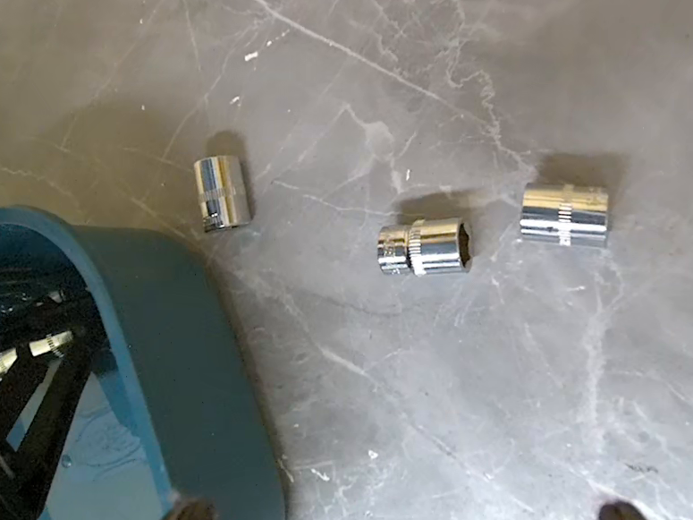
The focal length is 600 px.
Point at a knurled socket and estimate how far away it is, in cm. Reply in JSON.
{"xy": [424, 245], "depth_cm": 19.8}
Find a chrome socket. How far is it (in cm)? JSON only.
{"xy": [562, 208], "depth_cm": 18.3}
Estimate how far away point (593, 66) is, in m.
0.193
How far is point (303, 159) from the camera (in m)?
0.232
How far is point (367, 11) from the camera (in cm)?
22.3
